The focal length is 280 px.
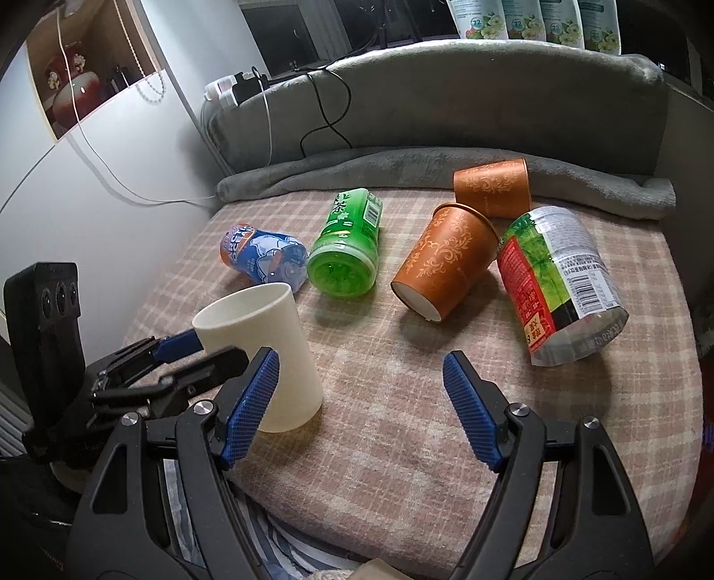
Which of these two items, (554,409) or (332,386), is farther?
(332,386)

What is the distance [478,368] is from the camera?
0.186m

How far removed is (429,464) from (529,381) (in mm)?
92

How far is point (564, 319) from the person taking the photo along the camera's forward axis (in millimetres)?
121

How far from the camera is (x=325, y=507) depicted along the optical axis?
0.148m

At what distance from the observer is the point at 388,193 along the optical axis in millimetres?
382

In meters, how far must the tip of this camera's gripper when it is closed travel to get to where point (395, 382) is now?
0.087

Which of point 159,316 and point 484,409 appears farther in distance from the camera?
point 159,316

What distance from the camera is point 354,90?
1.062 ft

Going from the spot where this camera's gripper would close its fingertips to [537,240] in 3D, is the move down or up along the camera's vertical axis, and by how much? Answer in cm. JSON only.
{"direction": "up", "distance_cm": 6.4}

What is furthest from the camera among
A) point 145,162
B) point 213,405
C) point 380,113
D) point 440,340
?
point 145,162

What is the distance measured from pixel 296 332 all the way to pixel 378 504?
134 mm

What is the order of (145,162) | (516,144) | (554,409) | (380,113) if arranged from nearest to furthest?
(554,409) < (516,144) < (380,113) < (145,162)

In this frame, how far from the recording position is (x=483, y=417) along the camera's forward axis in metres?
0.071

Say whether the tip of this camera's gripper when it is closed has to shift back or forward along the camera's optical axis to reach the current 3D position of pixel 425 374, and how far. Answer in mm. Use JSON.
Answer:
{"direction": "forward", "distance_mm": 69}

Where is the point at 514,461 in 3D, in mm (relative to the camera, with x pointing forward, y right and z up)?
(50, 39, -45)

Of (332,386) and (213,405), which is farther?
(332,386)

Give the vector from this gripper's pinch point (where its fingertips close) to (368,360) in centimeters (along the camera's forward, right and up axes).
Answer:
(9.3, 0.7, -2.9)

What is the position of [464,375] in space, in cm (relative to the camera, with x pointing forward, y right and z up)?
(9.2, 3.9, -3.5)

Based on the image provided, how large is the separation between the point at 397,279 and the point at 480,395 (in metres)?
0.138

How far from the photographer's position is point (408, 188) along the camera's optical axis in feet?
1.231

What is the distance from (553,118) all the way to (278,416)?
0.422m

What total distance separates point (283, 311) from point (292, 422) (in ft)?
0.261

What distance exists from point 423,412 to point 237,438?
148 millimetres

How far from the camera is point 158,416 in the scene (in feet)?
0.286

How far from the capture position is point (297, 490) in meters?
0.161

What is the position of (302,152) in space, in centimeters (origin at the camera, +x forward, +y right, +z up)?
(45.8, -10.2, 23.7)
